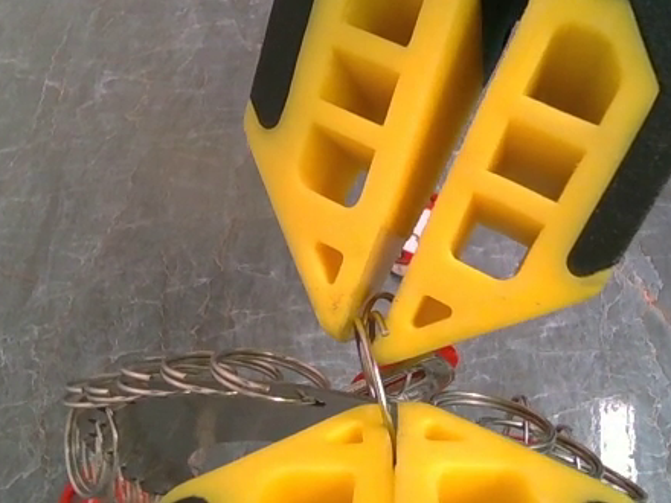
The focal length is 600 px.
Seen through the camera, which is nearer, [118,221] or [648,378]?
[648,378]

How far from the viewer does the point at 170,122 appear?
0.34 meters

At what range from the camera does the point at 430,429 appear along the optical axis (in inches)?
3.25

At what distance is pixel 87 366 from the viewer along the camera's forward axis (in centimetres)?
25.8

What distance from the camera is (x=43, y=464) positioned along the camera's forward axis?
237 mm

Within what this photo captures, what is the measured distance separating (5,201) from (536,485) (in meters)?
0.31

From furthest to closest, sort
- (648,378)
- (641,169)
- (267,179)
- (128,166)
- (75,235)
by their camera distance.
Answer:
(128,166), (75,235), (648,378), (267,179), (641,169)

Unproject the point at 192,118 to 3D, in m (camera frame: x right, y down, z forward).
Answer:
(-0.080, -0.076, 0.342)

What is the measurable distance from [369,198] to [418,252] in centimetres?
1.0

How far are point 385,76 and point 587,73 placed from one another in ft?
0.09

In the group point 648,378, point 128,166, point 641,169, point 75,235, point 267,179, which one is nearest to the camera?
point 641,169

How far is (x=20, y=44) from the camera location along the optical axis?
377 mm

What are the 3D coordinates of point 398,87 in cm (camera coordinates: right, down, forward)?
(0.9, -2.3, 8.1)

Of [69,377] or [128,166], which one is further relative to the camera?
[128,166]

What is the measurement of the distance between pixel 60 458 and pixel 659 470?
23.1 centimetres

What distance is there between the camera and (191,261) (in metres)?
0.29

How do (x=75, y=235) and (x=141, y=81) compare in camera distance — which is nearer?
(x=75, y=235)

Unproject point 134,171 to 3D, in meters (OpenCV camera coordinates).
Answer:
(-0.104, -0.042, 0.319)

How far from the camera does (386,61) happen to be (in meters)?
0.08

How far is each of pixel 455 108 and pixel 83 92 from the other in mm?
314

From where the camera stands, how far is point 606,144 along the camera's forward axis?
72 millimetres

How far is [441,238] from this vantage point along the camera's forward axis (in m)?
0.08

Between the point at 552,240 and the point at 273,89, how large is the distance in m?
0.04
